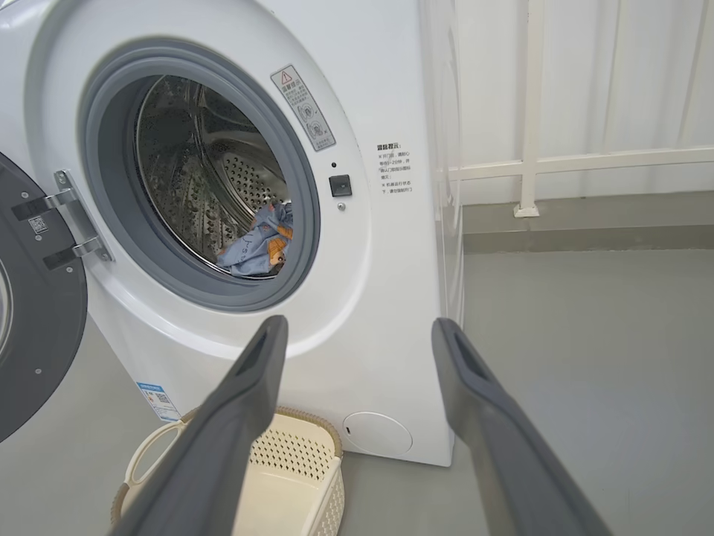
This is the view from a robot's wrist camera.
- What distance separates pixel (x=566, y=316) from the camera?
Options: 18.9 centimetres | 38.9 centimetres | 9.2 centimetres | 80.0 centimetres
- 80.0 centimetres
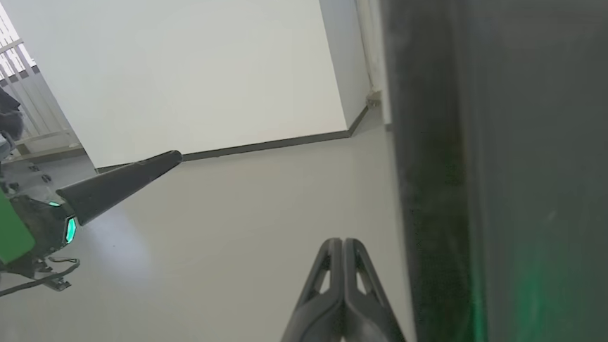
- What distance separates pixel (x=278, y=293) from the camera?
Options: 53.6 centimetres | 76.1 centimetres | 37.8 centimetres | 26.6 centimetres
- 76.1 centimetres
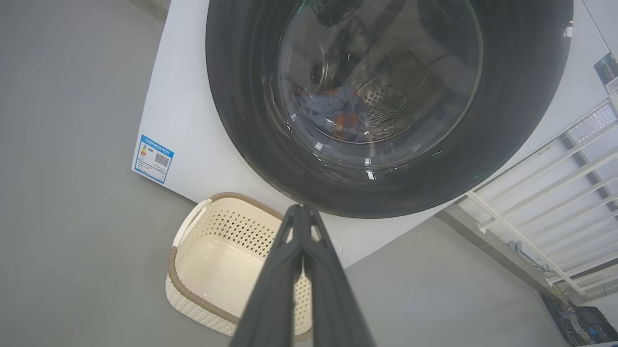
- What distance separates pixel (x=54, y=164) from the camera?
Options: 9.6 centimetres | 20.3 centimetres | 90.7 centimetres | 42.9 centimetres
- 42.9 centimetres
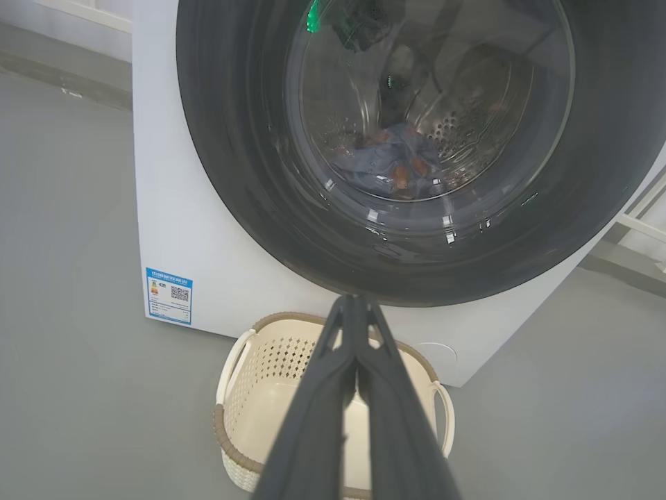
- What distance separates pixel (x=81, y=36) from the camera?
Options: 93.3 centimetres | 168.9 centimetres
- 93.3 centimetres
